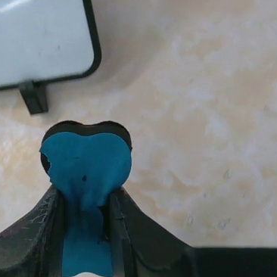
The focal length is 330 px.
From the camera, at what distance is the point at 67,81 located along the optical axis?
286 millimetres

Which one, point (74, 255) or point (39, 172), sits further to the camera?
point (39, 172)

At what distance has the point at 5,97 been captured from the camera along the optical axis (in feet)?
0.933

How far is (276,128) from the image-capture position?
0.272 meters

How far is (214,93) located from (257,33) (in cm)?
6.4

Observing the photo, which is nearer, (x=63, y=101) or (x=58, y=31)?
(x=58, y=31)

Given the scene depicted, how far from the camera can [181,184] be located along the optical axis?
0.264m

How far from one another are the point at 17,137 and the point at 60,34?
100 mm

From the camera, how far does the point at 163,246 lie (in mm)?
82

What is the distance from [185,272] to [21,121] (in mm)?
263

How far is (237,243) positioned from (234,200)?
0.105 ft

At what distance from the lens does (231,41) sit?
0.950ft

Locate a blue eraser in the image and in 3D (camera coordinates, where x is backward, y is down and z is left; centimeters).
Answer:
(86, 163), at (-12.5, 1.0, 2.0)

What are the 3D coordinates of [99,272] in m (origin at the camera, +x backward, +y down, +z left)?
(-0.146, 0.061, 0.018)

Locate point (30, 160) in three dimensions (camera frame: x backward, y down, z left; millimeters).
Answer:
(-271, 19, 93)

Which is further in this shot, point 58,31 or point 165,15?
point 165,15

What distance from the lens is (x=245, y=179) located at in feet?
0.866

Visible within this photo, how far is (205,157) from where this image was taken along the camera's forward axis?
0.268 metres
